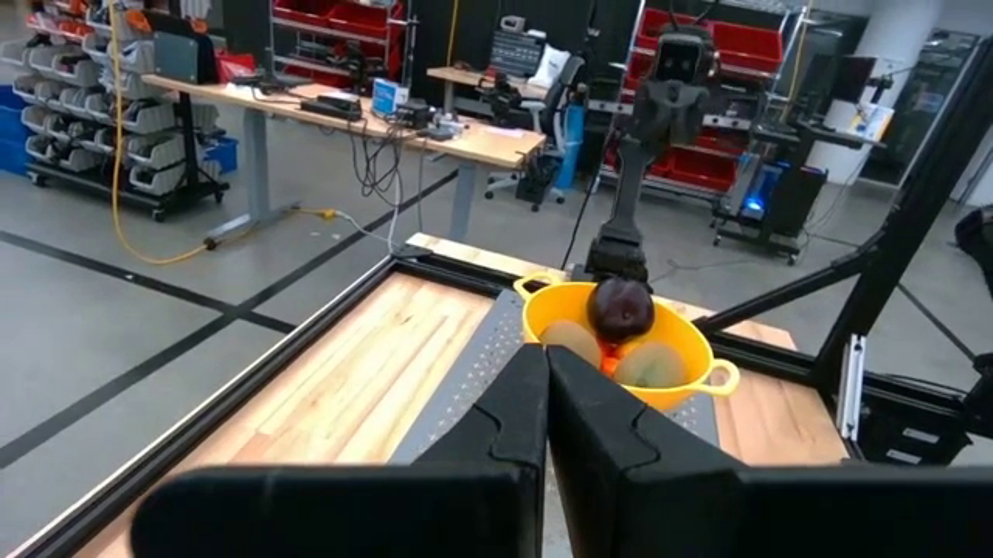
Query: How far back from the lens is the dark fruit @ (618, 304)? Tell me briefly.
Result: Somewhere near 0.426 meters.
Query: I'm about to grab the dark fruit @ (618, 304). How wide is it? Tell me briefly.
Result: Close to 0.055 meters.
